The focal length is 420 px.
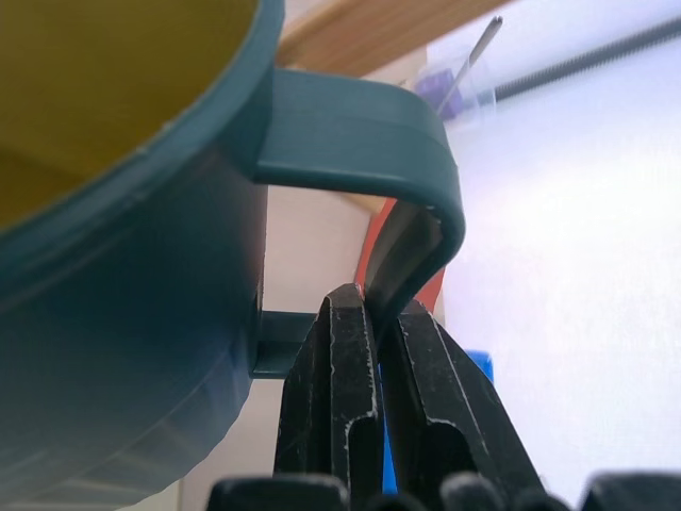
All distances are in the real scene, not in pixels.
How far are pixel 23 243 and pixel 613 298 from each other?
26.64 inches

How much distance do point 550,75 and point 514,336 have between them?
0.442 m

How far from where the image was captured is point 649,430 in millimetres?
509

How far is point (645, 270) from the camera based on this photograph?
0.551 meters

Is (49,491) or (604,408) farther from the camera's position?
(604,408)

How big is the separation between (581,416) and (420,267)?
2.065 ft

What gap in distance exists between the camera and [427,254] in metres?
0.061

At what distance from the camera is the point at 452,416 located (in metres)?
0.059

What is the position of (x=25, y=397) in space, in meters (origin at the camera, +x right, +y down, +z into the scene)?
(-0.039, 0.018, 0.053)

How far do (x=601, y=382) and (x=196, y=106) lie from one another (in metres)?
0.658

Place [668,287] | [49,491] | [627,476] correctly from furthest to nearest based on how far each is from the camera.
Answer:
[668,287] > [49,491] > [627,476]

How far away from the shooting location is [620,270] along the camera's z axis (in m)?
0.571

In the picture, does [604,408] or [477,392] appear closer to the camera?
[477,392]

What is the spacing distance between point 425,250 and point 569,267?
652 mm

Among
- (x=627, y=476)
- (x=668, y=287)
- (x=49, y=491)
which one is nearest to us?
(x=627, y=476)

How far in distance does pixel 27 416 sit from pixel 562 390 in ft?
2.167

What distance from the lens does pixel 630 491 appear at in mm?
45

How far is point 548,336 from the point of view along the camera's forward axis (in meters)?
0.612

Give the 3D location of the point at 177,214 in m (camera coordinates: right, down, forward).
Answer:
(-0.018, -0.005, 0.049)

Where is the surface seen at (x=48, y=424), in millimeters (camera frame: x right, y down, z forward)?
(-41, 24, 59)

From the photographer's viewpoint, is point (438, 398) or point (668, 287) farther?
point (668, 287)

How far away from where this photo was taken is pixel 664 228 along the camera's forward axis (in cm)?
55.0

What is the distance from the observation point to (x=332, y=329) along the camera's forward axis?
7.0 cm
